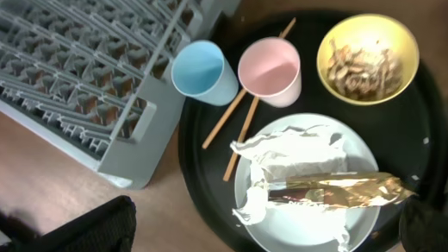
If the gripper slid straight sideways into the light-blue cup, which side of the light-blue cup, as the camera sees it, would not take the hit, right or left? left
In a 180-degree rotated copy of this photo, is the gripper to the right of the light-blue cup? no
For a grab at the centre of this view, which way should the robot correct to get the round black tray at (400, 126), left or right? right
